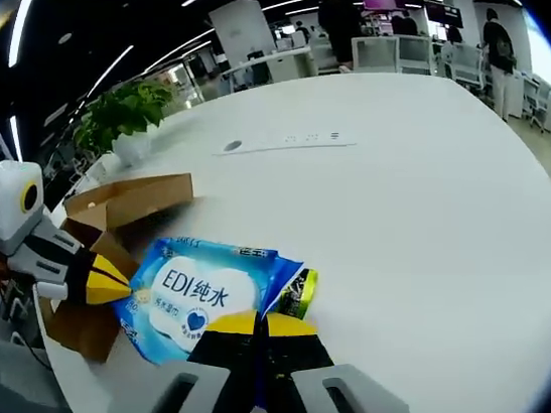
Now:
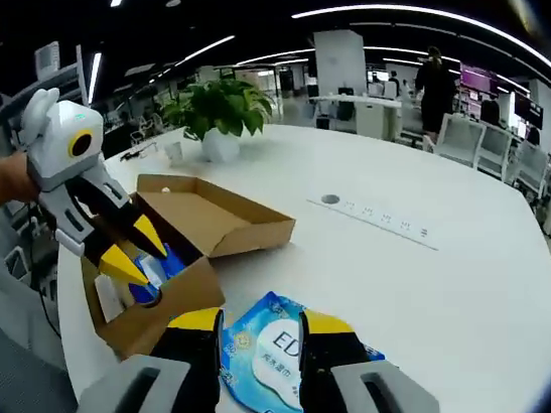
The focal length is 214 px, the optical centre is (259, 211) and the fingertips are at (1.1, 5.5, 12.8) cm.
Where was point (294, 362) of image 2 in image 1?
[180, 296]
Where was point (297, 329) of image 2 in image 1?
[184, 263]
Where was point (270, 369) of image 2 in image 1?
[162, 313]
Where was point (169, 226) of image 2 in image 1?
[86, 226]
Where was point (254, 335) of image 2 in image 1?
[149, 285]
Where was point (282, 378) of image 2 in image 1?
[172, 319]
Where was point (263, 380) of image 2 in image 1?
[158, 327]
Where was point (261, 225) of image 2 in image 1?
[146, 186]
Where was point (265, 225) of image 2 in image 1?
[151, 186]
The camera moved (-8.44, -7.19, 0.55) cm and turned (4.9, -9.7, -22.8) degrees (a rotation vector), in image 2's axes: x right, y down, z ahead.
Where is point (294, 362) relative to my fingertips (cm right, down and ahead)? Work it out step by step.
In image 1: (180, 296)
Lens distortion: too large to triangulate
Depth ≈ 16.2 cm
Right of the camera ≈ 3.3 cm
Down from the camera ≈ 14.1 cm
From the fingertips = (right, down, depth) − fingertips = (3.3, 14.1, 16.2) − (1.1, 5.5, 12.8) = (2.2, 8.6, 3.4) cm
Between the fingers? no
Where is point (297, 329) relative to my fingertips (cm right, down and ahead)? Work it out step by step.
In image 1: (184, 263)
Lens distortion: too large to triangulate
Depth ≈ 19.0 cm
Right of the camera ≈ 3.8 cm
Down from the camera ≈ 12.0 cm
From the fingertips = (right, down, depth) − fingertips = (3.8, 12.0, 19.0) − (1.1, 5.5, 12.8) = (2.7, 6.5, 6.2) cm
Between the fingers? no
